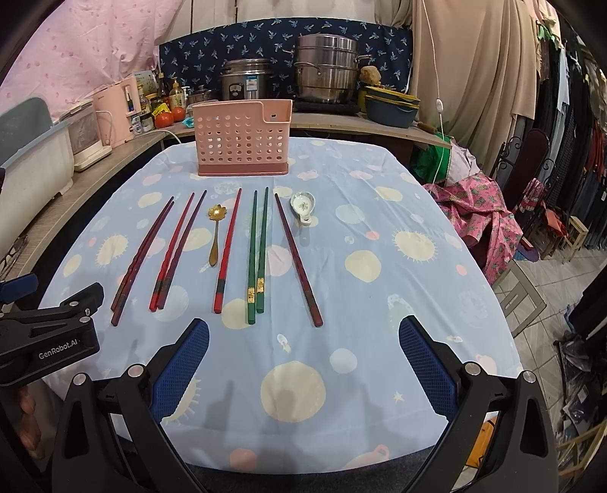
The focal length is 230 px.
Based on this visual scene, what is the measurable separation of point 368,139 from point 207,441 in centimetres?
96.1

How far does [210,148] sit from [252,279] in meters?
0.30

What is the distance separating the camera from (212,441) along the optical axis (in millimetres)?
128

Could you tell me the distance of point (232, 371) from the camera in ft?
0.58

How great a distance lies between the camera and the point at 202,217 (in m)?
0.33

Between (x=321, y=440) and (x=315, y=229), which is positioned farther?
(x=315, y=229)

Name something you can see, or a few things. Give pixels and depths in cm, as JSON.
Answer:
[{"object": "bottles", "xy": [176, 96], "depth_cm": 87.4}, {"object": "rice cooker", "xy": [245, 84], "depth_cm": 81.1}]

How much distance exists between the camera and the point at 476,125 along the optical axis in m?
0.95

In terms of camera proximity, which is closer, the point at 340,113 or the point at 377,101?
the point at 377,101

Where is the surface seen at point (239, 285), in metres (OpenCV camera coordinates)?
(-0.070, 0.033, 0.246)

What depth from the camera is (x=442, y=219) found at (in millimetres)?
373

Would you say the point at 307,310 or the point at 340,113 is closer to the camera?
the point at 307,310

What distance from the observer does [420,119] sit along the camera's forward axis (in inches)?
41.23

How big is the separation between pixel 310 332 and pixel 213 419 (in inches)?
4.69

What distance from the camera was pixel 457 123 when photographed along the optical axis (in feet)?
3.35

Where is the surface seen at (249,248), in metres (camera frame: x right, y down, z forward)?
(-0.069, -0.007, 0.287)

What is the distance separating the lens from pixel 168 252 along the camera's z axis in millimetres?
270

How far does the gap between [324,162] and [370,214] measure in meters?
0.21
